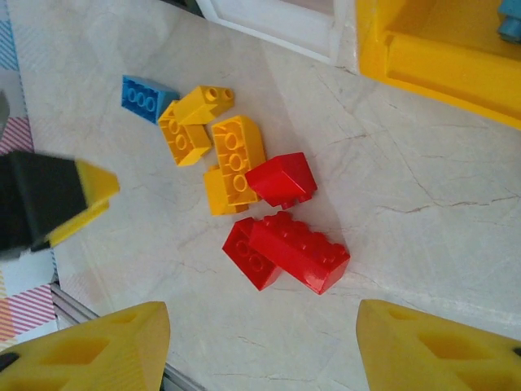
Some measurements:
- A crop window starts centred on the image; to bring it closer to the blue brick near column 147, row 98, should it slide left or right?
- Left.
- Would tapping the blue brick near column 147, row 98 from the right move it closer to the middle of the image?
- No.
